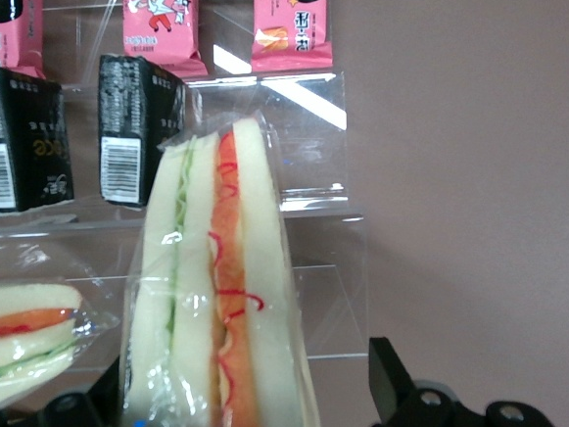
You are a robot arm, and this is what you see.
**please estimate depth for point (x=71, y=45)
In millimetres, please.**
Roughly 317 millimetres.

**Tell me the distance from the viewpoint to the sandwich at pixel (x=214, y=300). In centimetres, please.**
Estimated at 12.4 centimetres.

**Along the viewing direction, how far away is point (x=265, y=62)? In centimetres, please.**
Point (x=265, y=62) sits about 26.4 centimetres away.

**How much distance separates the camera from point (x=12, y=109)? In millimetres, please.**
I'd say 190 millimetres.

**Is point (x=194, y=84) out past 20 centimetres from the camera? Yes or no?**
yes

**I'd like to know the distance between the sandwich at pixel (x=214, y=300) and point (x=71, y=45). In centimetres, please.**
I'd say 30.2 centimetres.

